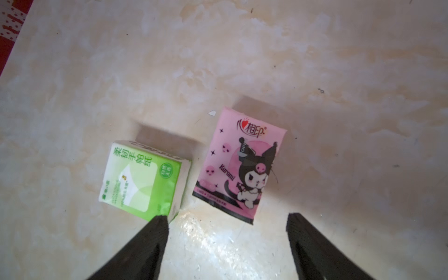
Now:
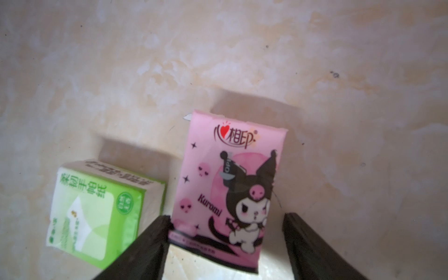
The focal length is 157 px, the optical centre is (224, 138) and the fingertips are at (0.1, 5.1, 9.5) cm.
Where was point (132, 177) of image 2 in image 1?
[167, 154]
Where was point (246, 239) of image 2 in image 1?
[248, 198]
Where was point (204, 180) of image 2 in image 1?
[226, 155]
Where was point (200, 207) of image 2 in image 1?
[220, 173]
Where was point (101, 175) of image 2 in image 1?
[146, 150]
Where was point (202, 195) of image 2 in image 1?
[223, 165]
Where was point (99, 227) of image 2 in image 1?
[145, 187]
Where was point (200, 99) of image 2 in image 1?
[222, 100]
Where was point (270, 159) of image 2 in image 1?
[272, 147]
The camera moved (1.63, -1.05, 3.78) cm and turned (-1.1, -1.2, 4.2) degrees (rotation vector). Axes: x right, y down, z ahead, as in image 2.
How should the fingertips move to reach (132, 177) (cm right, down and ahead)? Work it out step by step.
In image 1: (167, 154)
Lens distortion: small
With the camera's turn undone = (167, 154) rotated by (1.1, 1.2, -4.2) degrees = (172, 155)
Parallax in x = 172 - 132 = 40 px
Pixels from centre = 172 - 224 = -52 px
Depth = (focal length × move right - pixels from centre × move ahead) / parallax = (157 × 1.63 - (-52) × 3.78) / 40 = (255.91 - (-196.56)) / 40 = 452.47 / 40 = 11.3 cm
Right of the camera ≈ -6.6 cm
Down from the camera ≈ 2.6 cm
From the fingertips = (right, down, depth) - fingertips = (-6.6, 2.6, 11.3) - (0.1, 5.1, 9.5) = (-6.7, -2.5, 1.8) cm
Between the fingers? no
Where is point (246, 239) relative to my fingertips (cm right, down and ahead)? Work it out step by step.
In image 1: (248, 198)
Lens distortion: small
With the camera's turn undone = (248, 198) rotated by (1.1, 1.2, -4.2) degrees = (255, 193)
Parallax in y = 193 - 239 = -46 px
Pixels from centre = 193 - 138 = 55 px
Depth = (focal length × move down - pixels from centre × move ahead) / parallax = (157 × (-1.05) - 55 × 3.78) / (-46) = (-164.85 - 207.9) / (-46) = -372.75 / (-46) = 8.1 cm
Right of the camera ≈ 1.1 cm
Down from the camera ≈ 4.8 cm
From the fingertips = (right, down, depth) - fingertips = (1.1, 4.8, 8.1) - (0.1, 5.1, 9.5) = (1.0, -0.3, -1.4) cm
Between the fingers? yes
